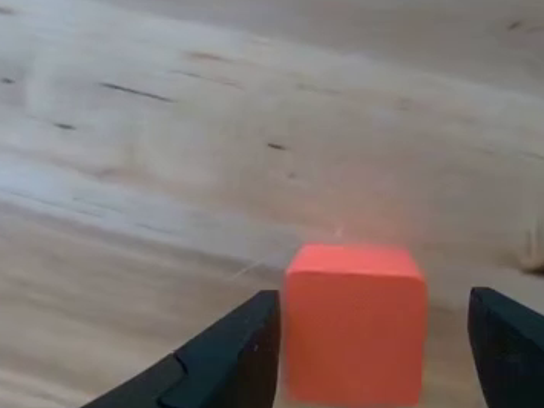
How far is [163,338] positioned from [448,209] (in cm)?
9.0

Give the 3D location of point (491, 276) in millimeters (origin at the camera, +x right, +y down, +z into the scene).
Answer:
(62, 21, 134)

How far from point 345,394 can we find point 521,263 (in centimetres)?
6.6

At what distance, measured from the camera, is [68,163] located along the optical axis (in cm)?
14.9

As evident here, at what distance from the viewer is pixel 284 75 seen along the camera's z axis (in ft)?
0.455

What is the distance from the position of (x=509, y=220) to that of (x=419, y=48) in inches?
2.11

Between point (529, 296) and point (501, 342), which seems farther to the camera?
point (529, 296)

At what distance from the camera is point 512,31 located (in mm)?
129

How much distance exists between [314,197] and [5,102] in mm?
91

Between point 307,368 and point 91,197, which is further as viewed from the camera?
point 91,197

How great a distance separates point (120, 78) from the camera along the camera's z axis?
0.477 ft

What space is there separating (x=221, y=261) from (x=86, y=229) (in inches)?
1.57

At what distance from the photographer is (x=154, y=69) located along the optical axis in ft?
0.472

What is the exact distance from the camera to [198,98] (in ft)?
0.468

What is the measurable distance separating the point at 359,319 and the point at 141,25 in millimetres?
99

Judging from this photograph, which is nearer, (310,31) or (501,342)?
(501,342)

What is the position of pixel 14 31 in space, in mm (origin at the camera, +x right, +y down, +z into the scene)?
(-70, -47, 149)

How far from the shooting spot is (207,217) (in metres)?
0.145

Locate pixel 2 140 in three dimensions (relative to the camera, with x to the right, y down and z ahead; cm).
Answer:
(-7.6, -1.8, 15.2)

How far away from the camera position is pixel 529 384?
0.242ft

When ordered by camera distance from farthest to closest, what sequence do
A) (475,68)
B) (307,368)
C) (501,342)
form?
(475,68) → (307,368) → (501,342)

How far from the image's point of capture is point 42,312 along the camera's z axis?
0.154m

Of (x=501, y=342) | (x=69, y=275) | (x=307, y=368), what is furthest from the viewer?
(x=69, y=275)
